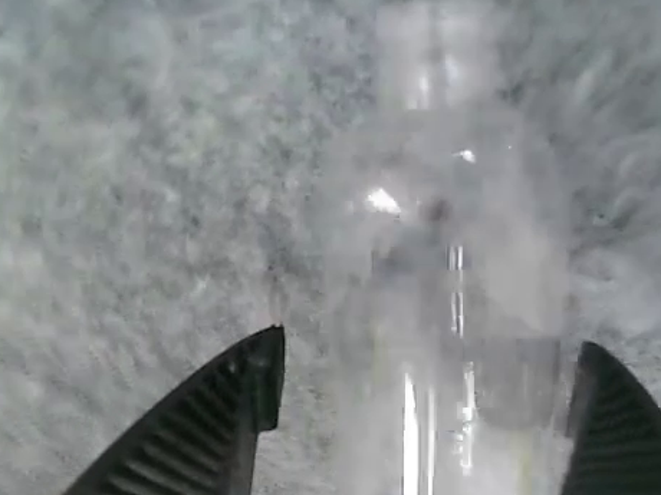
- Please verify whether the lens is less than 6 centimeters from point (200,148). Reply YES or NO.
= NO.
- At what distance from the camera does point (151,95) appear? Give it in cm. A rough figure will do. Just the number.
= 13
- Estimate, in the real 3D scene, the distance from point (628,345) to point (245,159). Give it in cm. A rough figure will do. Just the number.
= 9
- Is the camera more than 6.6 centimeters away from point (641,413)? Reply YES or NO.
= YES.
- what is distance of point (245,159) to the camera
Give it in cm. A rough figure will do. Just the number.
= 13
